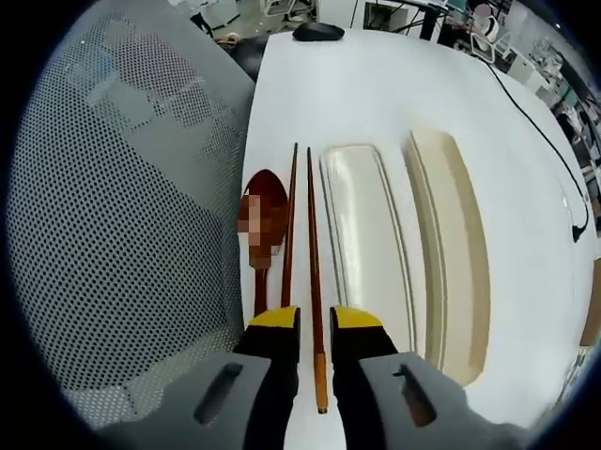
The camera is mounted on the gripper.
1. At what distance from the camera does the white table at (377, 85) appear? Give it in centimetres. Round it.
About 21cm.
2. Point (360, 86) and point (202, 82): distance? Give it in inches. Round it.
My estimate is 7in.
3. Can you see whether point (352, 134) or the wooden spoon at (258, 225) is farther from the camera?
That would be point (352, 134).
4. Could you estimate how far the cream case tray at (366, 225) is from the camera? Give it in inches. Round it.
I'd say 6in.
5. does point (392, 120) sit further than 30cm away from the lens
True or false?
False.
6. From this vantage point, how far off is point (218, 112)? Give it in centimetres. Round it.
Around 18cm.
